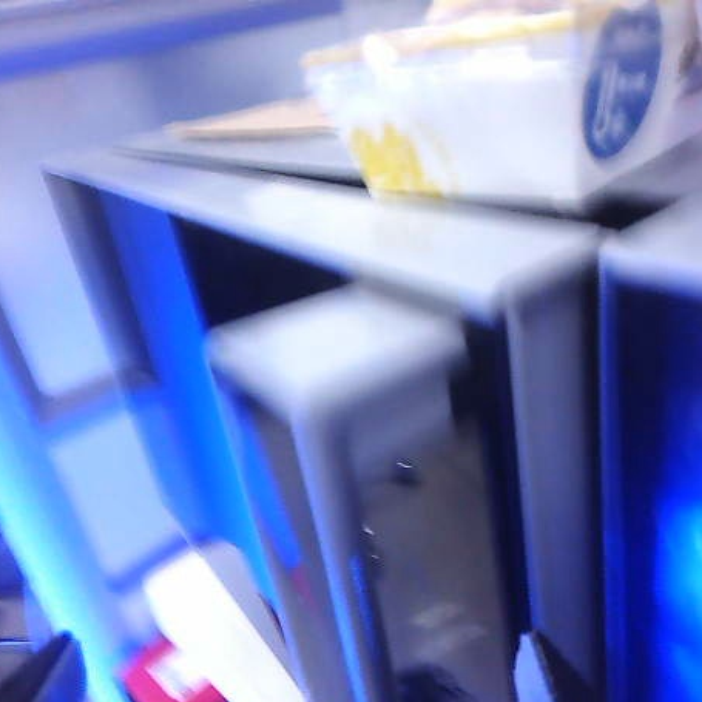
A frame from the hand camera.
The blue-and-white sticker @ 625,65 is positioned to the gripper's right.
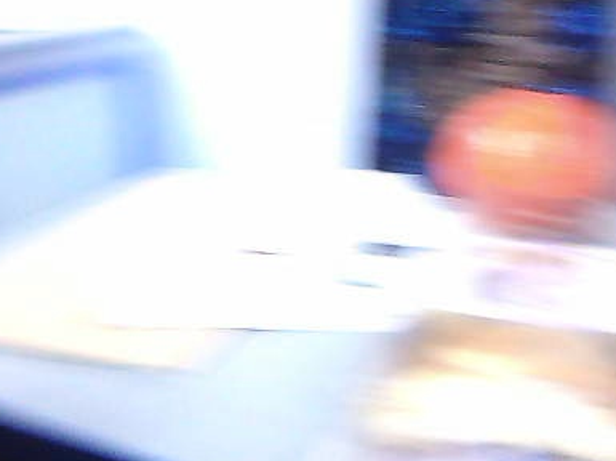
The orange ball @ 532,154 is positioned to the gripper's right.
